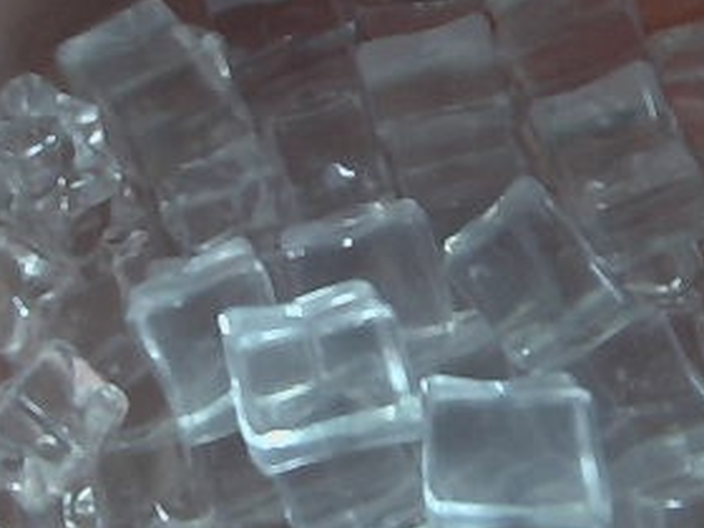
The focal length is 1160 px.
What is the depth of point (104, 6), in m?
0.191
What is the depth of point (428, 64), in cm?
19.3
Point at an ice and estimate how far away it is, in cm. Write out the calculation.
Location: (509, 446)
Edges: (426, 453), (597, 453)
Span in the image = 597 - 426 = 171 px
Real span ~ 2.7 cm
Distance from the camera = focal length * real span / span in the image = 1160 * 2.7 / 171 = 18.3 cm
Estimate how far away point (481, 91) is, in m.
0.192
